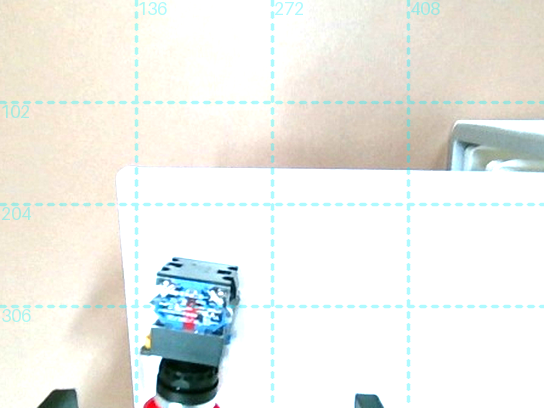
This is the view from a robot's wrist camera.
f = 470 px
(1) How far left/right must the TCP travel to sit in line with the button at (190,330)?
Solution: Left by 0.015 metres
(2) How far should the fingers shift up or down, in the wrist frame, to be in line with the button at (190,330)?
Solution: Up by 0.014 metres
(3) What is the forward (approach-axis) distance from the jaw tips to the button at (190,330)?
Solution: 0.040 metres
